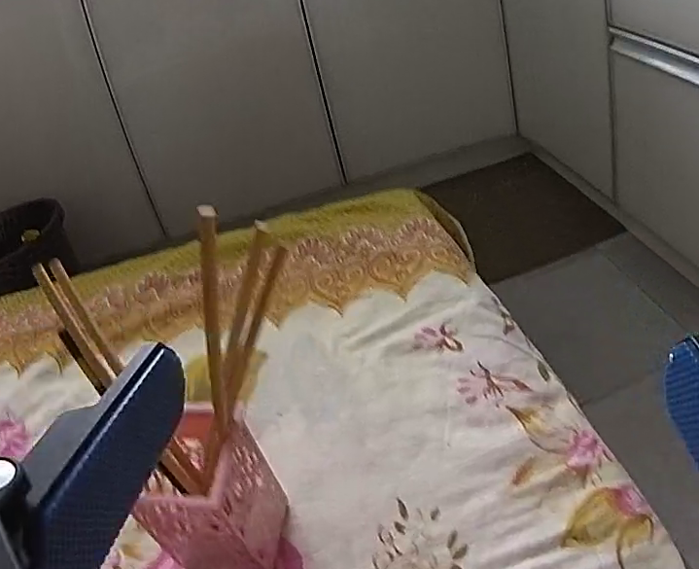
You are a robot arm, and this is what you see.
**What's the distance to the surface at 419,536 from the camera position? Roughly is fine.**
0.37 metres

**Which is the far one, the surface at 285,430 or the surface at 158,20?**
the surface at 158,20

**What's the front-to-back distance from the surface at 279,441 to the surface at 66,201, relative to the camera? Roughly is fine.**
0.68 metres

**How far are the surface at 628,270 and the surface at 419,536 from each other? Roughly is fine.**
0.76 metres

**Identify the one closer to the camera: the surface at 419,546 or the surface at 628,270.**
the surface at 419,546

